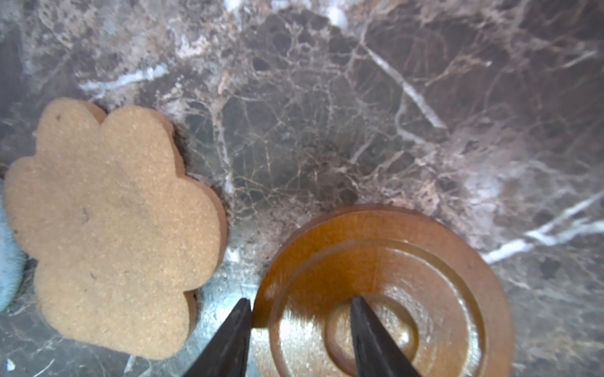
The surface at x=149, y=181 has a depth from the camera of 98 mm.
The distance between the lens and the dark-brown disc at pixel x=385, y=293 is 86 mm.
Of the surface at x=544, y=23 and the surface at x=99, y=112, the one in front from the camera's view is the surface at x=544, y=23.
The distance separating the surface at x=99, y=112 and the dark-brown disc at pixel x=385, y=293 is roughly 149 mm.
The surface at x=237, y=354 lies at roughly 73 mm from the camera.
